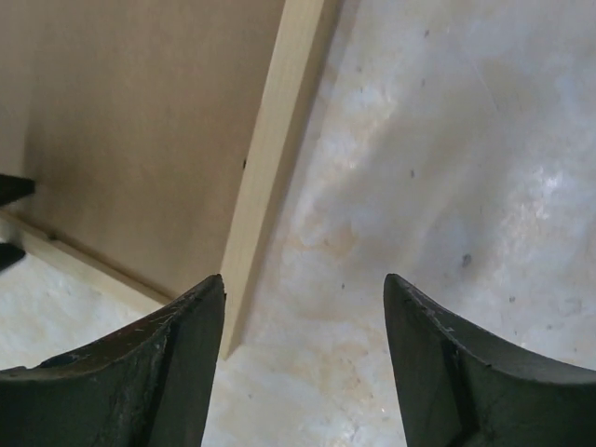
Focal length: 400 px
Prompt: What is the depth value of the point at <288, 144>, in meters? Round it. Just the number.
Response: 0.18

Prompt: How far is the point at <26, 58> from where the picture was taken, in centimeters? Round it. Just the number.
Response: 22

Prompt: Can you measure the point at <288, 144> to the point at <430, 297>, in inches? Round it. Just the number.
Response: 4

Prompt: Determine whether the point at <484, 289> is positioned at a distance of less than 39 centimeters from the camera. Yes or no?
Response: Yes.

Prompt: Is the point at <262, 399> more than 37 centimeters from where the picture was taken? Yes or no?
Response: No.

